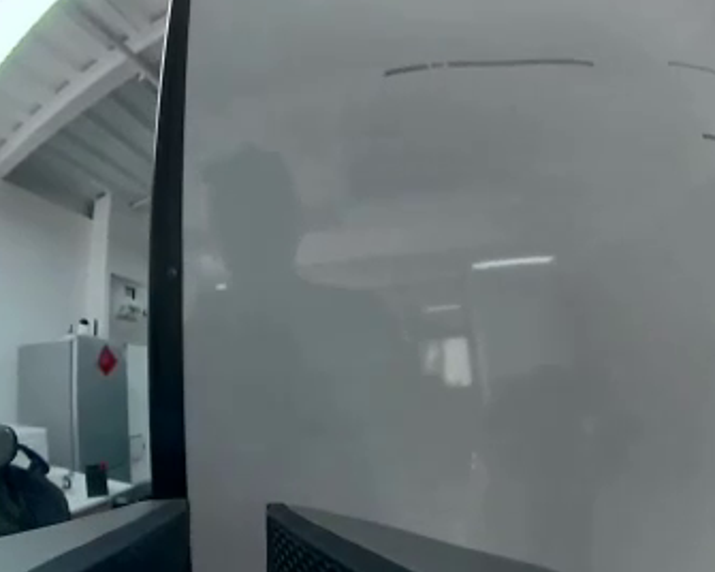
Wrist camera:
When you look at this picture and think about how far things are from the camera, which would you say is nearer, the spot at pixel (x=344, y=184) or the spot at pixel (x=65, y=80)? Answer in a sentence. Of the two, the spot at pixel (x=344, y=184) and the spot at pixel (x=65, y=80), the one nearest the camera is the spot at pixel (x=344, y=184).
In this picture, how far from the camera is the spot at pixel (x=186, y=86)? In centimeters, please. A rough figure will do. Answer in a sentence. The spot at pixel (x=186, y=86) has a depth from the camera of 18 centimetres.
Out of the spot at pixel (x=37, y=280) and the spot at pixel (x=366, y=263), which is closer in? Answer in a sentence. For the spot at pixel (x=37, y=280) versus the spot at pixel (x=366, y=263), closer to the camera is the spot at pixel (x=366, y=263).
Report the point-to-point distance between the spot at pixel (x=329, y=82) and the spot at pixel (x=186, y=86). In centimeters, please. A rough figure will do. Answer in a sentence. As the crow flies, the spot at pixel (x=329, y=82) to the spot at pixel (x=186, y=86) is 10 centimetres.
Checking: how far is the spot at pixel (x=342, y=163) from the spot at pixel (x=366, y=263)? In centimeters, please. A rough figure will do. Answer in a sentence. The real-world distance between the spot at pixel (x=342, y=163) and the spot at pixel (x=366, y=263) is approximately 5 centimetres.
